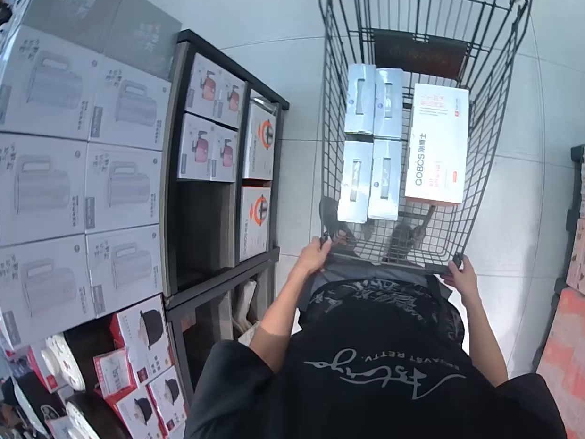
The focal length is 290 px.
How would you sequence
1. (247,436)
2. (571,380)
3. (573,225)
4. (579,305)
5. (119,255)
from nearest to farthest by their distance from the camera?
(247,436) < (119,255) < (571,380) < (579,305) < (573,225)

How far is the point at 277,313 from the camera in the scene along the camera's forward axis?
1.719ft

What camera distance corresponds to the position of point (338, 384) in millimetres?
256

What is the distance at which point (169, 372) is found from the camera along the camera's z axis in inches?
29.85

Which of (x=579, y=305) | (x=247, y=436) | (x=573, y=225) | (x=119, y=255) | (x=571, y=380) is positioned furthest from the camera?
(x=573, y=225)

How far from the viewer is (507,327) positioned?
1.209 metres

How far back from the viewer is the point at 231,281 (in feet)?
3.662

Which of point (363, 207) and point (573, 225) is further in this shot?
point (573, 225)

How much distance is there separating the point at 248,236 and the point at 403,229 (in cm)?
75.2

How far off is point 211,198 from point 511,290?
5.029 ft

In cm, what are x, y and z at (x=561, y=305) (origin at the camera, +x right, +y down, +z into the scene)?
(133.1, 46.1, 94.3)

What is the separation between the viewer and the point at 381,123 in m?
0.702

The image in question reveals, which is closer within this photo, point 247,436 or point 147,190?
point 247,436

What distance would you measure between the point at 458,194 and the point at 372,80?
1.250 feet

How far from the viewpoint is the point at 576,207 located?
0.944m

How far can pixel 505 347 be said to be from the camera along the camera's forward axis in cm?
123.4

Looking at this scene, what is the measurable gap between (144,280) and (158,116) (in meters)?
0.427

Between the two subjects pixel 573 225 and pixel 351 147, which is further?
pixel 573 225

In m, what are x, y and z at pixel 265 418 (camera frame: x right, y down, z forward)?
(-0.031, 0.174, 0.212)

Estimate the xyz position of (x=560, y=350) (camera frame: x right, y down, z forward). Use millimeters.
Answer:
(1284, 683, 861)

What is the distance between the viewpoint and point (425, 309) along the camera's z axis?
46.3 centimetres

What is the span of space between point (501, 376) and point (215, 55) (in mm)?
1134

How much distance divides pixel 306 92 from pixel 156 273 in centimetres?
115.8
